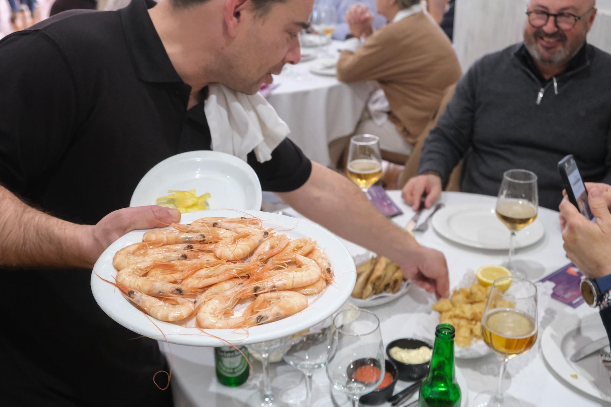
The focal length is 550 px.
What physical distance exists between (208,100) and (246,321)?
0.76 metres

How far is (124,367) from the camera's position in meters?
1.40

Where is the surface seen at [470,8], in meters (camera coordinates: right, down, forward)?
(1.66, -1.96, 5.59)

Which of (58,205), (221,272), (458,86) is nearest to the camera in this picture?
(221,272)

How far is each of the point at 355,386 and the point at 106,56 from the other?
3.04 ft

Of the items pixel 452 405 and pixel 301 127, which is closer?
pixel 452 405

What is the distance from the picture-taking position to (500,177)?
2671 millimetres

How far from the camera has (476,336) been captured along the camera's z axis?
1314mm

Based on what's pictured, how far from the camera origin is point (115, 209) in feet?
4.49

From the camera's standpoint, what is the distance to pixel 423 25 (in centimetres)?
389

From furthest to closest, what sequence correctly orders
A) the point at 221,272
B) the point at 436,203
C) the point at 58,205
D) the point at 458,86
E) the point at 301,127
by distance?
1. the point at 301,127
2. the point at 458,86
3. the point at 436,203
4. the point at 58,205
5. the point at 221,272

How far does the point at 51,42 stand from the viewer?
3.94ft

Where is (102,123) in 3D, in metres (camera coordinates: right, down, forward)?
(-0.47, -0.19, 1.28)

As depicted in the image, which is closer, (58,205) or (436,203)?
(58,205)

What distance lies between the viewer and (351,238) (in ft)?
5.56

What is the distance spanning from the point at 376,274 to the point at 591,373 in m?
0.55

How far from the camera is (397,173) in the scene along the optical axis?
5.01 meters

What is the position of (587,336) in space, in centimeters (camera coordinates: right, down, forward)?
(71, 33, 139)

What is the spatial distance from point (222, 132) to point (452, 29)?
226 inches

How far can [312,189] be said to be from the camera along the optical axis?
1677mm

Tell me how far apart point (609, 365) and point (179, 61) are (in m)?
1.25

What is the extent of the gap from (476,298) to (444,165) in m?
1.32

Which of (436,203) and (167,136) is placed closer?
(167,136)
